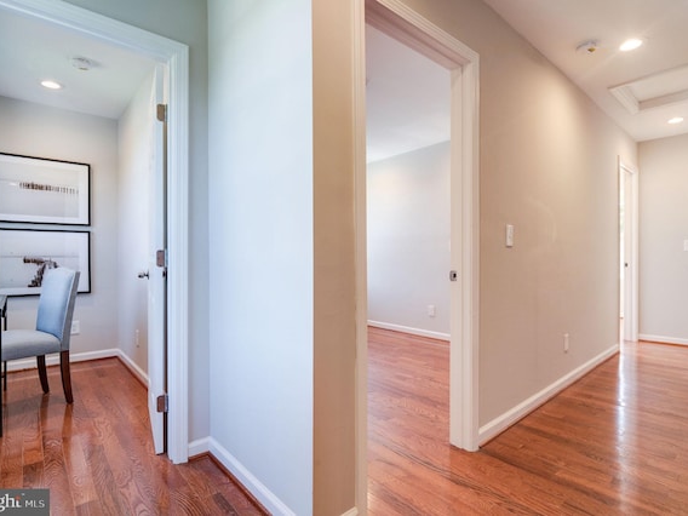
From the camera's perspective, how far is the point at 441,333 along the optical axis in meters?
4.72

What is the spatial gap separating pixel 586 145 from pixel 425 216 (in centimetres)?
204

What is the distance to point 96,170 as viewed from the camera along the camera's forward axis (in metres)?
3.77

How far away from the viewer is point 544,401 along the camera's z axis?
102 inches

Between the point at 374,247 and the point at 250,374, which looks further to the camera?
the point at 374,247

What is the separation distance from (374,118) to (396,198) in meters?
1.68

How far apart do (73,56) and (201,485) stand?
2.79 metres

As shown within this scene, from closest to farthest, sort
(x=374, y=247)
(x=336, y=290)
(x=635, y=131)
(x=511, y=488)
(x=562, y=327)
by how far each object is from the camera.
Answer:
(x=336, y=290) → (x=511, y=488) → (x=562, y=327) → (x=635, y=131) → (x=374, y=247)

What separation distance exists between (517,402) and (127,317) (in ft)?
10.7

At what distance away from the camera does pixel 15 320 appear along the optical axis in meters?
3.40

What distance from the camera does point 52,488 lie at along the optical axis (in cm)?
170

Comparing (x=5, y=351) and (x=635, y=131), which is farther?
(x=635, y=131)

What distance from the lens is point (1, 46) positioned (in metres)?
2.55

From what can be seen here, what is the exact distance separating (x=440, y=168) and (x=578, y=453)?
11.5 feet

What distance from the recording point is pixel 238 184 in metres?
1.75

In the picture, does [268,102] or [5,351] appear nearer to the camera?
[268,102]

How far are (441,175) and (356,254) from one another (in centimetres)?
364

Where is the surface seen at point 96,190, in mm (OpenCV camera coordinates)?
(-2351, -640, 3766)

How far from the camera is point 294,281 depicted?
4.53 feet

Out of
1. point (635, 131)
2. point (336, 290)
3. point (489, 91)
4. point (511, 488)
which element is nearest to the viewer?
point (336, 290)

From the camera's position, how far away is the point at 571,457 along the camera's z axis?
74.7 inches

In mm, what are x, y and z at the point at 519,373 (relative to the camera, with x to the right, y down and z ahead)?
(1062, 700, 2337)

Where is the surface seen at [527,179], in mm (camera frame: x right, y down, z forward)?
(1149, -489, 2411)
